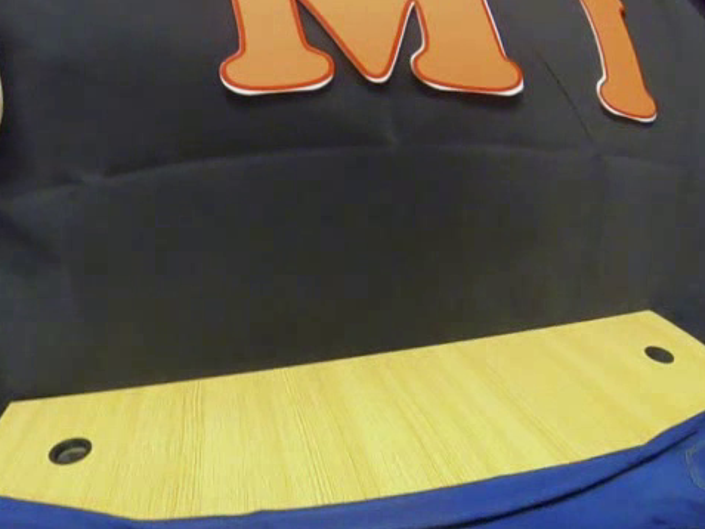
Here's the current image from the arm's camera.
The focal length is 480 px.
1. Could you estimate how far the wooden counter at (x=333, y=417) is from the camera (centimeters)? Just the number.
53.6
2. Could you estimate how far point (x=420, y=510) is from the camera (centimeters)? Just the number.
36.8
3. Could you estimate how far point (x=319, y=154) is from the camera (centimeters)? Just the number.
54.0
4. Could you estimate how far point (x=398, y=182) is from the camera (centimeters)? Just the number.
58.0
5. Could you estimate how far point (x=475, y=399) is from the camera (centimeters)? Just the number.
56.7
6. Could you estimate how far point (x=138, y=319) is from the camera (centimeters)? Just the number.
55.8
